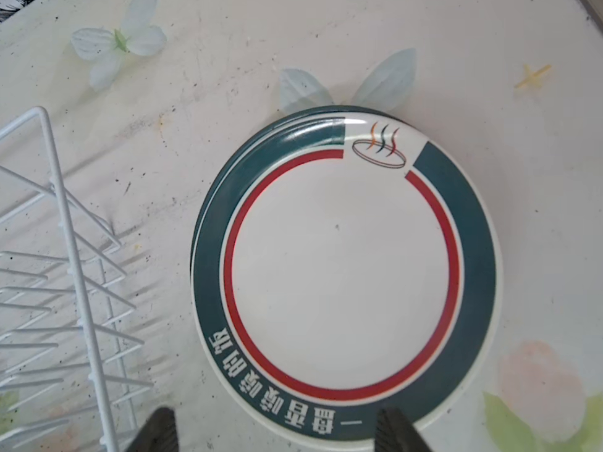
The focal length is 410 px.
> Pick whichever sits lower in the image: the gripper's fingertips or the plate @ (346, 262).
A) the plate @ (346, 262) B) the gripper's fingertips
B
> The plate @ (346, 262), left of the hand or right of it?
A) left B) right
B
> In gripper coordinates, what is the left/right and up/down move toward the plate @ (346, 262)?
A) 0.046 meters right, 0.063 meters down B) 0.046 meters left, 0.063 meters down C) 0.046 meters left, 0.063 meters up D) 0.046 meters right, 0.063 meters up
A
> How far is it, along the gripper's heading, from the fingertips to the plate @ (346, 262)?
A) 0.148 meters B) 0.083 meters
A
